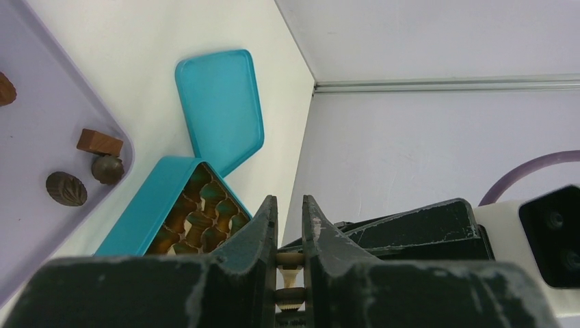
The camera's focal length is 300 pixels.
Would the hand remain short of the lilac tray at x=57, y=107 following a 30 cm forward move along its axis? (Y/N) N
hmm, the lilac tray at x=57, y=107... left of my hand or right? left
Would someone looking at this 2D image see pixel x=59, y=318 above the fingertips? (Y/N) N
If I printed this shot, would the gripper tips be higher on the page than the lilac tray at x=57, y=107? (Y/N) N
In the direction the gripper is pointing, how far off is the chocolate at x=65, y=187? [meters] 0.070 m
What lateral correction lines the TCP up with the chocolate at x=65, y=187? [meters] 0.201 m to the left
